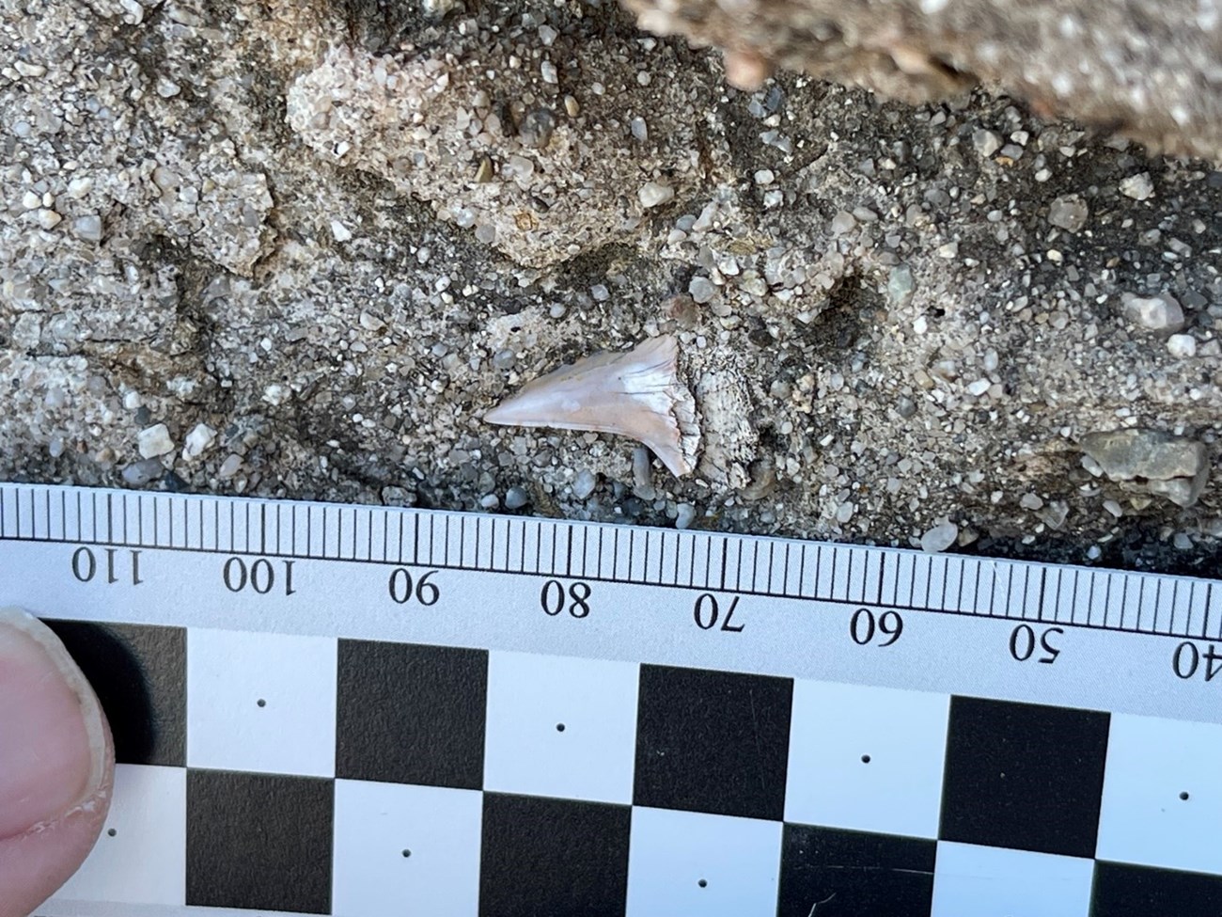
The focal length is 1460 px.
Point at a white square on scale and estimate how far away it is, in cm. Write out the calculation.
Position in the image: (867, 758)
Endpoints: (790, 736), (941, 779)
Apparent span = sqrt((941 - 790)^2 + (779 - 736)^2) = 157 px
Physical span ≈ 1.0 cm
Distance from the camera = focal length * physical span / apparent span = 1460 * 1.0 / 157 = 9.3 cm
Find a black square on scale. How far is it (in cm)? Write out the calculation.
Position in the image: (1023, 777)
Endpoints: (946, 759), (1101, 794)
Apparent span = sqrt((1101 - 946)^2 + (794 - 759)^2) = 159 px
Physical span ≈ 1.0 cm
Distance from the camera = focal length * physical span / apparent span = 1460 * 1.0 / 159 = 9.2 cm
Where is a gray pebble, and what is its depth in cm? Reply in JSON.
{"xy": [1151, 461], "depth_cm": 9.0}
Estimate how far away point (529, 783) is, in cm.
9.6
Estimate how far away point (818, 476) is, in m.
0.094
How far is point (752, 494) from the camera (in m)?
0.095
